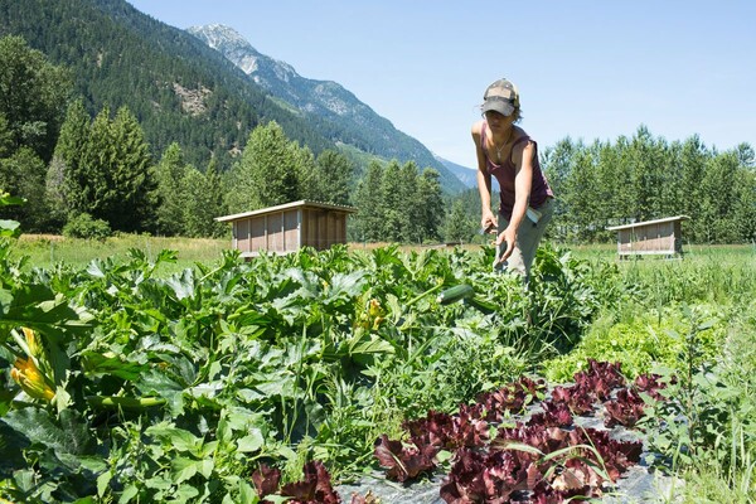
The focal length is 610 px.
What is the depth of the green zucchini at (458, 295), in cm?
379.3
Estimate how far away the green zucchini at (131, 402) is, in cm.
207.2
